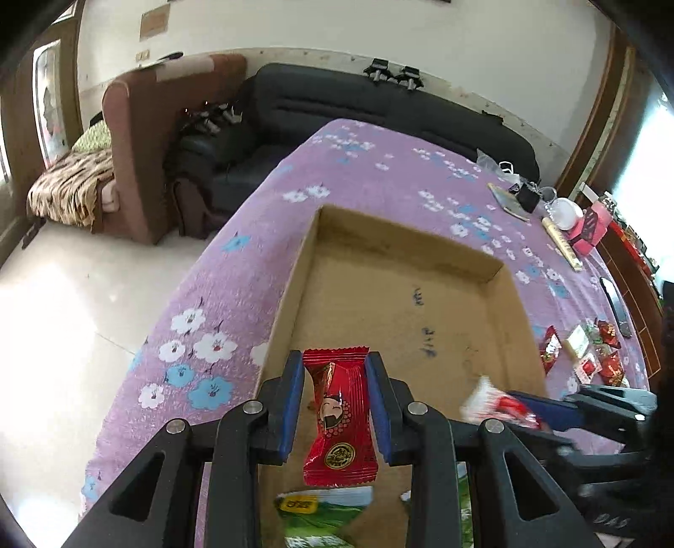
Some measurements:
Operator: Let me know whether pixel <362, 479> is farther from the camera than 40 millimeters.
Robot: yep
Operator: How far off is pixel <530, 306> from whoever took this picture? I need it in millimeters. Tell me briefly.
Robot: Relative to the camera, pixel <530, 306> sits at a depth of 257 millimeters.
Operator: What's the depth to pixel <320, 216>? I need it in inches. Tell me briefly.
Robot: The z-distance from the camera to pixel <320, 216> is 8.9 inches.
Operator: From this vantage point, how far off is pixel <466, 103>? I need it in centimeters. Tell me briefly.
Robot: From where the picture was taken, pixel <466, 103> is about 115.2 centimeters away.
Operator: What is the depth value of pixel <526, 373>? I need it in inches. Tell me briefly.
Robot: Measured from the camera, pixel <526, 373> is 6.6 inches away.
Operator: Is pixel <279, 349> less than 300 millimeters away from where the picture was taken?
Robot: yep
